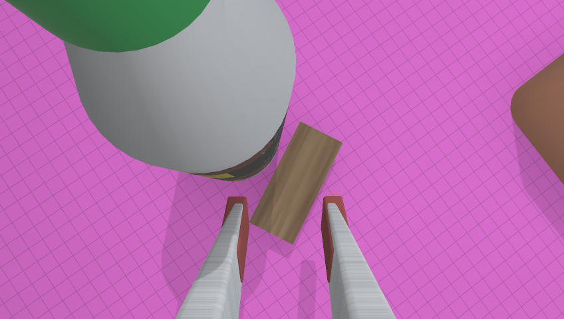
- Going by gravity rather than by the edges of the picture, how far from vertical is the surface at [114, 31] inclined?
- 0 degrees
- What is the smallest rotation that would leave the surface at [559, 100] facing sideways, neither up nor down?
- 0 degrees
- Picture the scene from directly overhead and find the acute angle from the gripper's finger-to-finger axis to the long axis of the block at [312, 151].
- 63 degrees
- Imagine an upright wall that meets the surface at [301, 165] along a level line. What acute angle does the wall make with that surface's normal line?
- 0 degrees
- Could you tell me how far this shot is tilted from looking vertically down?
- 6 degrees
